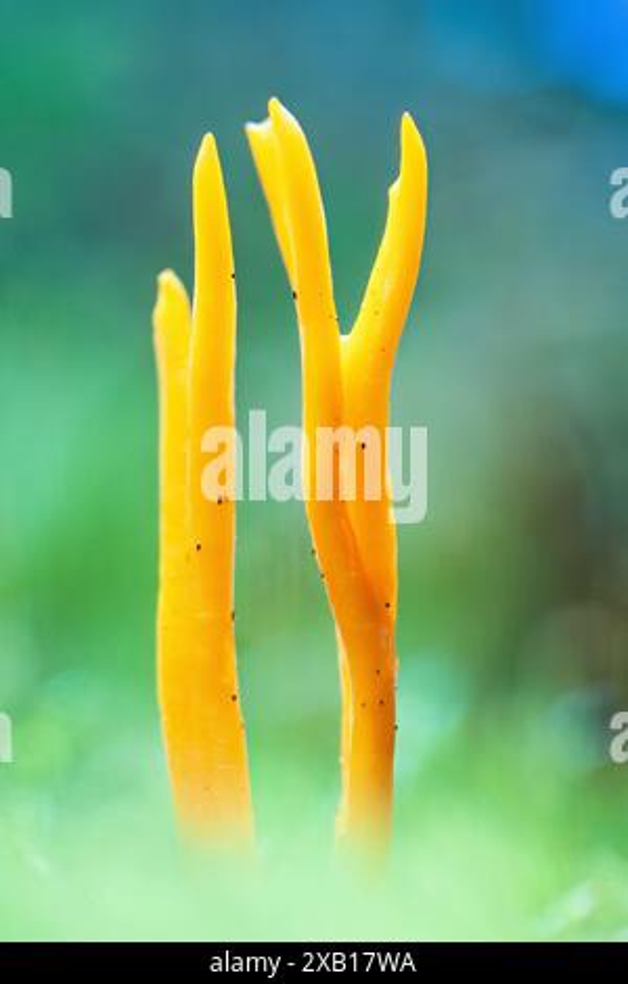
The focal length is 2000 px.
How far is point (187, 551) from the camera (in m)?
0.140
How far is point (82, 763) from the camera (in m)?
0.164
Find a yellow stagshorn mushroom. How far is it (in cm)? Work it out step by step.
Position in the image: (354, 407)
Edges: (273, 99), (379, 846)
Size in the image = √((379 - 273)² + (846 - 99)²) = 754 px
Real size ≈ 5.2 cm
Depth = focal length · real size / size in the image = 2000 · 5.2 / 754 = 13.8 cm
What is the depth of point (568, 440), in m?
0.182
